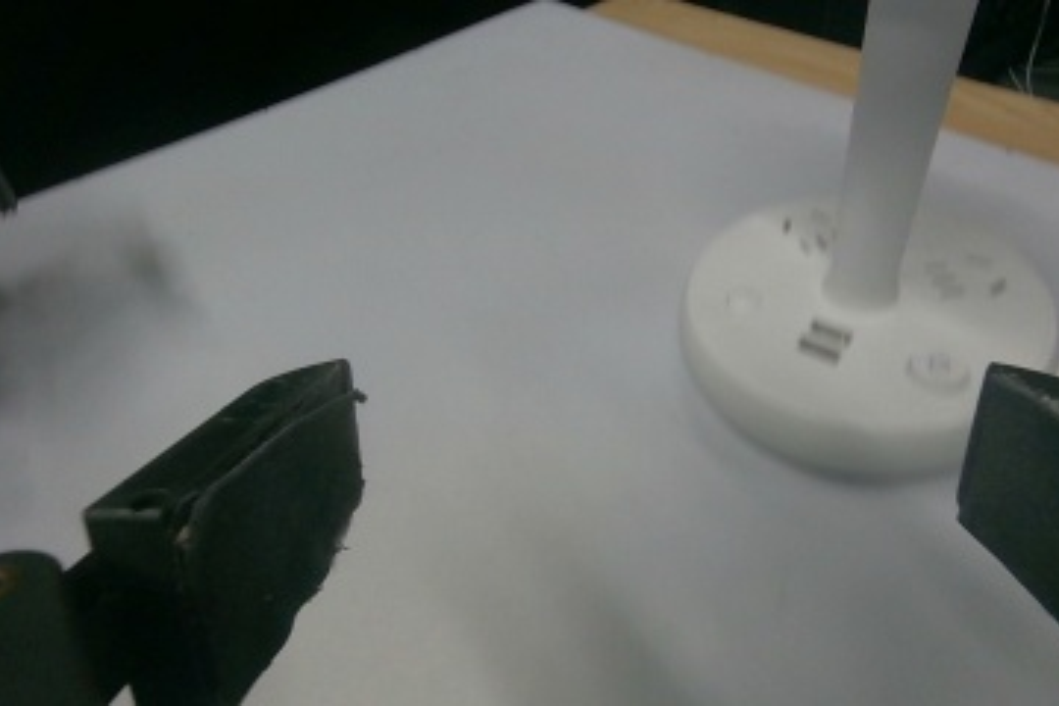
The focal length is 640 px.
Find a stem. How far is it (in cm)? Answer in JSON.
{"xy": [895, 145], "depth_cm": 16.9}
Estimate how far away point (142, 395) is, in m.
0.266
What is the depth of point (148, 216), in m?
0.370
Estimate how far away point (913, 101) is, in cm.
15.9
